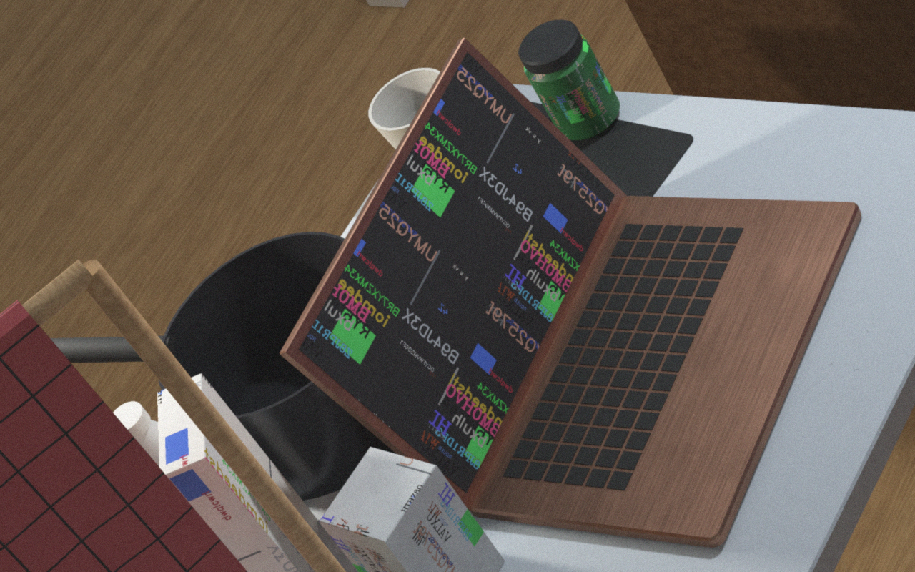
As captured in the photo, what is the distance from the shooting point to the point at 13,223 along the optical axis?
3.873 m

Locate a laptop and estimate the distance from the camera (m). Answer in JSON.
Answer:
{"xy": [565, 322], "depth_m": 1.851}

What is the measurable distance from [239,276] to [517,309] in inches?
10.31

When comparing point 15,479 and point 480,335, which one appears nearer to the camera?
point 15,479

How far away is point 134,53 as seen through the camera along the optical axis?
407.2cm

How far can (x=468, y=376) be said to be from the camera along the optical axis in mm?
1781

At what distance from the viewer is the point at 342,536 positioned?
1656mm

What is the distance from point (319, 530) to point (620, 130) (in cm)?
45.6

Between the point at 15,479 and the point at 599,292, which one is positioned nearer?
the point at 15,479

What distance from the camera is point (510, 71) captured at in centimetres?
355.1

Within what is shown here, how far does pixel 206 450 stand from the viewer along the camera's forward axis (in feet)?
5.443

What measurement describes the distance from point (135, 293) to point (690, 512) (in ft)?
6.736

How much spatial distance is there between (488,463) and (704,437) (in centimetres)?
18.0

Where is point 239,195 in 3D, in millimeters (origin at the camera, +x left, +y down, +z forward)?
(351, -146, 3643)

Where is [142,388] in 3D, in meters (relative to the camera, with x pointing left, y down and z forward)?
(0.477, 0.155, 3.421)

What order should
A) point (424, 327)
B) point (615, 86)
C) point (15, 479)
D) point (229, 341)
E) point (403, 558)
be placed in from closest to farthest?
point (15, 479)
point (403, 558)
point (424, 327)
point (229, 341)
point (615, 86)

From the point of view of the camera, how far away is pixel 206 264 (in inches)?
140.08

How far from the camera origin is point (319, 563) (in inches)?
62.55
